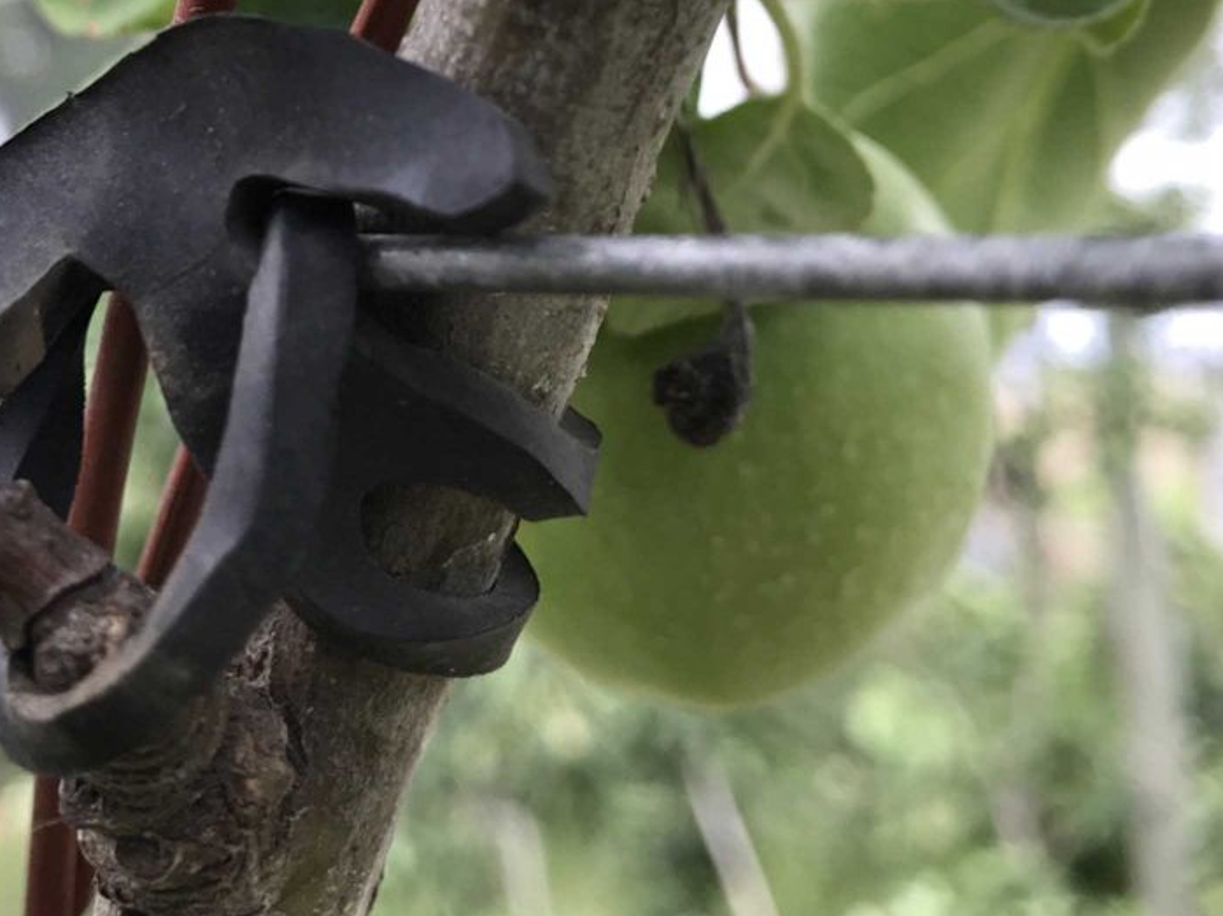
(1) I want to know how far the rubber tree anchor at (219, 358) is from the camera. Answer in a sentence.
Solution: Seen from the camera, the rubber tree anchor at (219, 358) lies at a depth of 14.9 centimeters.
